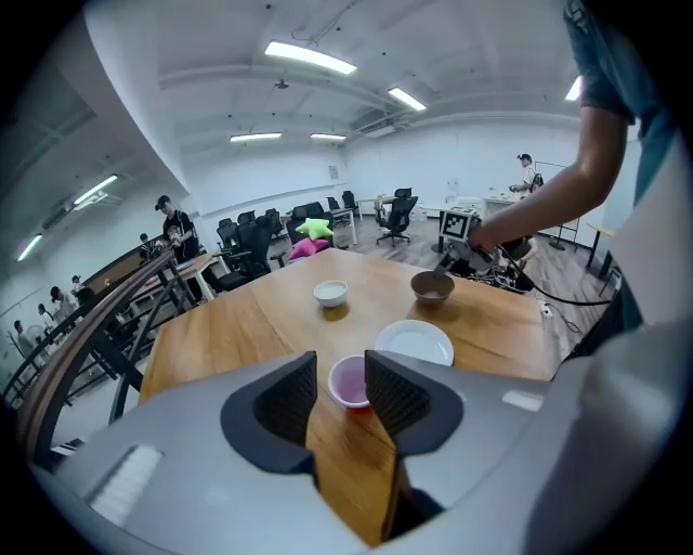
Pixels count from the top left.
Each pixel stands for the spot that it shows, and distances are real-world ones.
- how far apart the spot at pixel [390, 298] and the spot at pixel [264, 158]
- 598.0 centimeters.
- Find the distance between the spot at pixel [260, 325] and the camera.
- 44.7 centimeters.
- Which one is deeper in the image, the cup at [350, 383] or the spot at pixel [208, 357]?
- The spot at pixel [208, 357].
